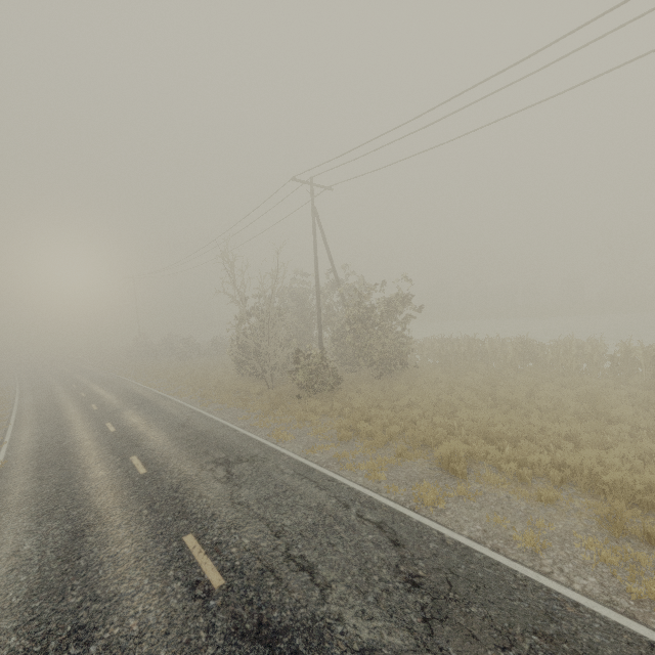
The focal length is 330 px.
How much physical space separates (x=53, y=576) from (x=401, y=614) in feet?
20.9

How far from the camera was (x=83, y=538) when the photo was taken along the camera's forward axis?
7094mm

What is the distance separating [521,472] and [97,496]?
428 inches

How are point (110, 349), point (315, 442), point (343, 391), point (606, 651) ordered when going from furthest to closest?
1. point (110, 349)
2. point (343, 391)
3. point (315, 442)
4. point (606, 651)

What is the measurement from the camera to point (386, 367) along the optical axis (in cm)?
1819

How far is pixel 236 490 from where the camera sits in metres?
8.31

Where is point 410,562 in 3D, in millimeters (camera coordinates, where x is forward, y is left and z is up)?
(5512, -1404, -3953)

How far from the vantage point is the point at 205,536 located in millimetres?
6664

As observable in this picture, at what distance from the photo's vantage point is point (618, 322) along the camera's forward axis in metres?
31.9

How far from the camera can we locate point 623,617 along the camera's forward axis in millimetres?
4309

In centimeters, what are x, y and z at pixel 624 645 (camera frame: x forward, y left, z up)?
(396, -360, -385)

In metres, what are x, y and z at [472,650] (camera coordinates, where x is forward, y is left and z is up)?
(4.04, -1.79, -3.98)

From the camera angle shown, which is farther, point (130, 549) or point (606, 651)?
point (130, 549)

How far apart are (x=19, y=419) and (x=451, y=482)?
77.2 ft

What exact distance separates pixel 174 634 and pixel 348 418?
30.6ft

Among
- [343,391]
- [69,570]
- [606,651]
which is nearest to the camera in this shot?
[606,651]

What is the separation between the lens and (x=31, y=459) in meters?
12.3

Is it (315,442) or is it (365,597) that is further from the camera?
(315,442)

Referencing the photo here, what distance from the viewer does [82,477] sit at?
10.1 m

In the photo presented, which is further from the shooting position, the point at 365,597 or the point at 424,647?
the point at 365,597

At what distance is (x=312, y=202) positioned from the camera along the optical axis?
1942 cm

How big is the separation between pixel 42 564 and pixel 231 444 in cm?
551
